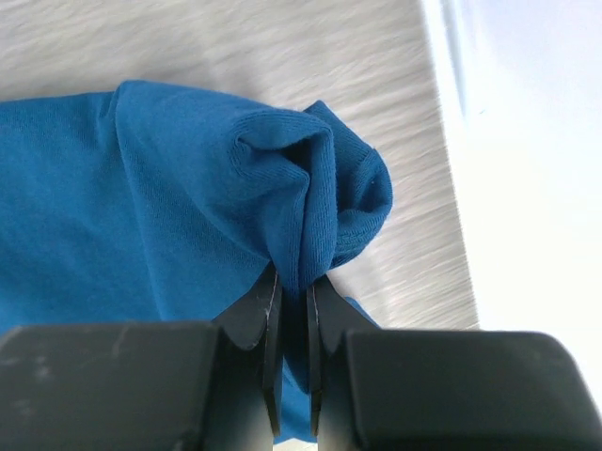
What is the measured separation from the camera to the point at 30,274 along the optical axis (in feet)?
0.63

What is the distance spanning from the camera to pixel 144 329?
3.5cm

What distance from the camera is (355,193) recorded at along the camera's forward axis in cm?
12.8

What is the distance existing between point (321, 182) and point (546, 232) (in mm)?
222

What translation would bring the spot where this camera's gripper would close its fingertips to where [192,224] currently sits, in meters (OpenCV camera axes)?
(-0.049, -0.018, 0.024)

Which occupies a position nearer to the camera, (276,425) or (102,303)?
(276,425)

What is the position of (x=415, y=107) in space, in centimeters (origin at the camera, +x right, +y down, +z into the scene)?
(7.1, -7.4, 22.9)

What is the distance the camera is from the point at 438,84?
23.0 cm

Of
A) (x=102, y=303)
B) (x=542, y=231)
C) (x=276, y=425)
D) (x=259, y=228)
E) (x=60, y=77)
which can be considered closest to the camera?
(x=276, y=425)

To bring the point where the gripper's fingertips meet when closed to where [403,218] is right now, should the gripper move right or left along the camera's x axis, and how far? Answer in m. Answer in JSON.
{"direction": "right", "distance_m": 0.069}

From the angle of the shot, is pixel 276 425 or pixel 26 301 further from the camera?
pixel 26 301

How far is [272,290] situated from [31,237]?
0.513 ft

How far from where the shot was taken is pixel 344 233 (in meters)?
0.12

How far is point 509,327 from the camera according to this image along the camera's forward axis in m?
0.28

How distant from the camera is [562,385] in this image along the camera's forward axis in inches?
1.24

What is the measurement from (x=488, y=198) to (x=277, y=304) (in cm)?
21.3

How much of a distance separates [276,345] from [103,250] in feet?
0.51

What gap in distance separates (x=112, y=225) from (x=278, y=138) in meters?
0.13

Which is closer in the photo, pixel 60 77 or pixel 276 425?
pixel 276 425

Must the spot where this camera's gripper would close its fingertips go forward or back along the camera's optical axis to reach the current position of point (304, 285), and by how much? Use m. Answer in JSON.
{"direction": "back", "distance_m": 0.038}

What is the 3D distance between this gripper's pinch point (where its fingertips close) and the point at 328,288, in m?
0.04

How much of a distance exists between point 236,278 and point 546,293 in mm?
238

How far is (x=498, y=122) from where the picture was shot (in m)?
0.24

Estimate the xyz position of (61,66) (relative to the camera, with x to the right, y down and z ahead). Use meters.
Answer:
(-0.120, -0.079, 0.182)

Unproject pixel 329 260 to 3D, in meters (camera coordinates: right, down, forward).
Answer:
(0.008, 0.011, 0.113)

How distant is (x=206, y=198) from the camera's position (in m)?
0.14

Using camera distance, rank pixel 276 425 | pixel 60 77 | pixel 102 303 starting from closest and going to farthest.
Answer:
pixel 276 425
pixel 60 77
pixel 102 303
